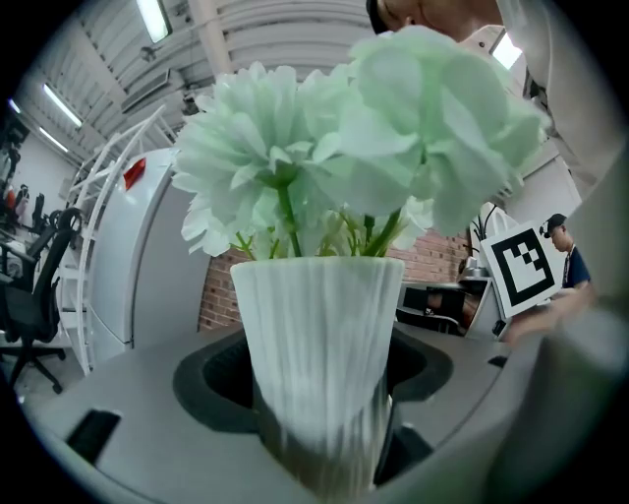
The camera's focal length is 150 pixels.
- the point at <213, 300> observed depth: 0.858 m.
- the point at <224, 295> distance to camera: 0.871 m.
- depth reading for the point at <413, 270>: 0.959 m.
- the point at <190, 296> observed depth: 0.697 m.
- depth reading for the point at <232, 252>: 0.936 m.
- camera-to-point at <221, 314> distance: 0.842 m.
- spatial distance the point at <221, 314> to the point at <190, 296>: 0.239 m.
